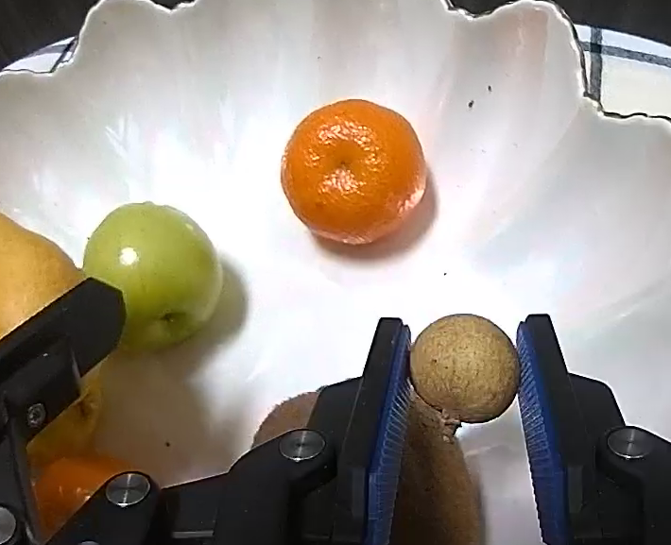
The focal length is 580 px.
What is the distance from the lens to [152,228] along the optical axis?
0.582 ft

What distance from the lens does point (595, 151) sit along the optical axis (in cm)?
15.2

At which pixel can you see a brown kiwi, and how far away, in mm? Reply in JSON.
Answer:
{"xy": [425, 505], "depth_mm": 123}

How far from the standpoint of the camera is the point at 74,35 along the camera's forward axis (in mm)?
920

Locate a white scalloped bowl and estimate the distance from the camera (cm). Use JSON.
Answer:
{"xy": [548, 118], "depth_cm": 16.7}

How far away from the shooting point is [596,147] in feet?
0.496

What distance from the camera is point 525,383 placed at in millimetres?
104

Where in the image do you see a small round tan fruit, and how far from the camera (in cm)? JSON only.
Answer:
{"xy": [464, 368], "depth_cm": 11.0}

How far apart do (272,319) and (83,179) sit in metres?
0.106

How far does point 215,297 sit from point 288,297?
0.097ft

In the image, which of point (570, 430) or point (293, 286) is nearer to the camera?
point (570, 430)

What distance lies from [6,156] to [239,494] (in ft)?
0.686

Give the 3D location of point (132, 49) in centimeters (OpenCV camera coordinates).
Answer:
(-9.0, -8.9, 22.4)

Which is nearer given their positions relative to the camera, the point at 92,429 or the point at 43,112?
the point at 92,429

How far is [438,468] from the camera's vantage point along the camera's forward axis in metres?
0.129

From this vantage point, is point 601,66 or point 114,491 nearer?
point 114,491

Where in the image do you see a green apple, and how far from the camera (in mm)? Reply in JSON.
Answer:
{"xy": [155, 270], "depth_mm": 173}

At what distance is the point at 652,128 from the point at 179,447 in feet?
0.585

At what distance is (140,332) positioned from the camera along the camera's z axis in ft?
0.596

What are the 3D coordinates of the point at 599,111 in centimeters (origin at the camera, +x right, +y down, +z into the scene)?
(7.5, -4.5, 14.9)

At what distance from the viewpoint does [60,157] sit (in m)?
0.230
